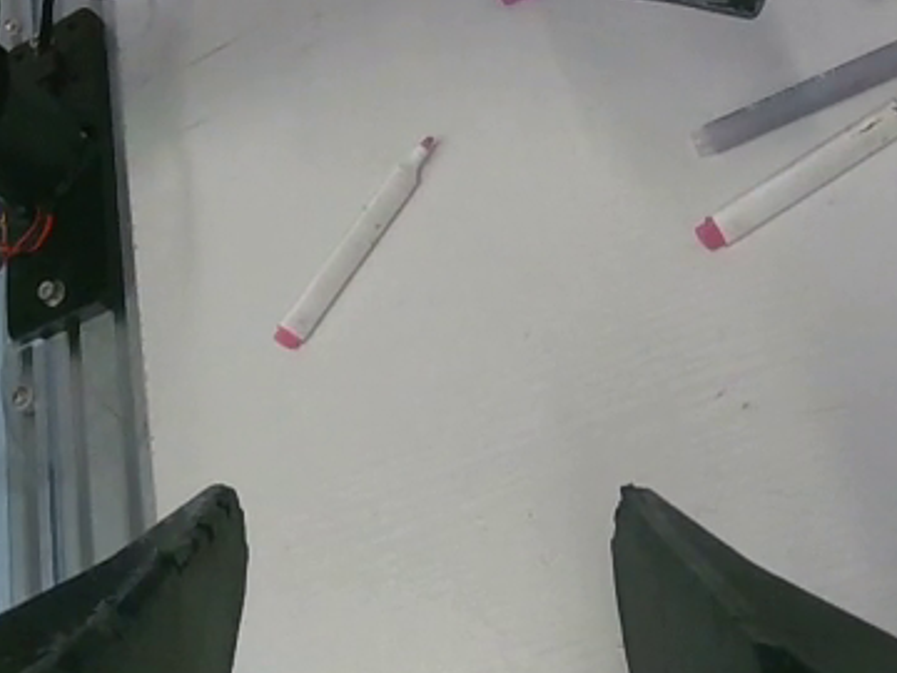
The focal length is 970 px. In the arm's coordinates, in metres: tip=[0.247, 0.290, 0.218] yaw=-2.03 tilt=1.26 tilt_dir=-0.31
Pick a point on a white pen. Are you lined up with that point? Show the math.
White pen: at (389, 200)
Going straight down, the gripper lands at: (683, 634)
Offset right in the picture ≈ -0.109 m
Offset up in the picture ≈ 0.187 m
Picture right, in the arm's axes = (cos(yaw), sin(yaw)) = (cos(-2.03), sin(-2.03)) = (-0.443, -0.896)
Picture up, in the arm's axes = (-sin(yaw), cos(yaw)) = (0.896, -0.443)
Move = offset right × picture right + offset up × picture up = -0.109 × (-0.443, -0.896) + 0.187 × (0.896, -0.443) = (0.216, 0.015) m
Target = tip + move = (0.247, 0.290) + (0.216, 0.015) = (0.463, 0.305) m
Distance to move = √(0.216² + 0.015²) = 0.217 m
Lined up (within 0.02 m)? 0.217 ≥ 0.02, so no
